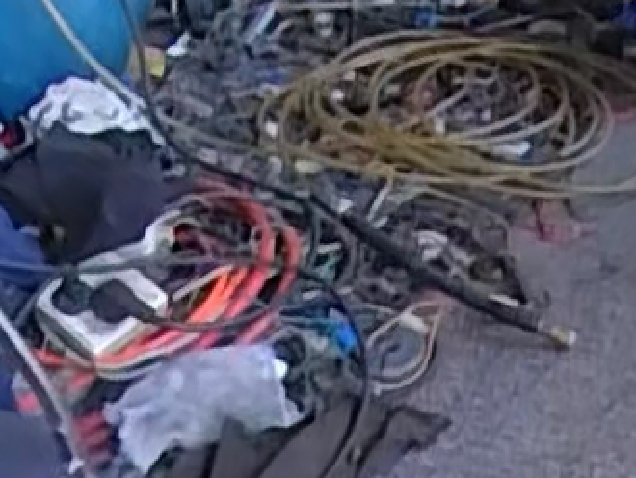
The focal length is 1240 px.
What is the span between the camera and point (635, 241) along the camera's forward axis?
1262 millimetres

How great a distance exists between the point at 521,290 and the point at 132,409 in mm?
380

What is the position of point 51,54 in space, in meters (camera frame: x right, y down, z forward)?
(-0.310, -0.217, 1.487)

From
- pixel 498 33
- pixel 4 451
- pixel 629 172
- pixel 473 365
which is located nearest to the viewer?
pixel 4 451

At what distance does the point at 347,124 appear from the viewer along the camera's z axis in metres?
1.45

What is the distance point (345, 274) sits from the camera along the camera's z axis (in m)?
1.24

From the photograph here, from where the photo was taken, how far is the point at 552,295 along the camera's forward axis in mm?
1194

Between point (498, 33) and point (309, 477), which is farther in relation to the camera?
point (498, 33)

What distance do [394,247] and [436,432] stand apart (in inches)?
9.65

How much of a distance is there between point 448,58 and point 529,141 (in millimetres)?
221

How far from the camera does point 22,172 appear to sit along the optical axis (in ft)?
4.16

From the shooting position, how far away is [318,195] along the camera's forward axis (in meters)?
1.30

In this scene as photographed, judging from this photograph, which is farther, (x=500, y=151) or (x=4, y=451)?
(x=500, y=151)

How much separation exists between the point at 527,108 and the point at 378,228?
340 mm

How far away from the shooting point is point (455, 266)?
4.150 ft

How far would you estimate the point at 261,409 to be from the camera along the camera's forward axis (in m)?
1.07

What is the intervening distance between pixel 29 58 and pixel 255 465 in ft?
2.19

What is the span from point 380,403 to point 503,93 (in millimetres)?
552

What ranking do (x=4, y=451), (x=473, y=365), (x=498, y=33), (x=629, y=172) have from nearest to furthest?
(x=4, y=451) → (x=473, y=365) → (x=629, y=172) → (x=498, y=33)

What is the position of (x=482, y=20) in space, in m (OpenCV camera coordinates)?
(0.228, -0.304, 1.700)

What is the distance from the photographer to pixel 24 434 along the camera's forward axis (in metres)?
1.01

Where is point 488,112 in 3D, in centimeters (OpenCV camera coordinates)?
(20.6, -15.2, 149.0)

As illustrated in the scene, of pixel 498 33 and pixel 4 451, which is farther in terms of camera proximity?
pixel 498 33
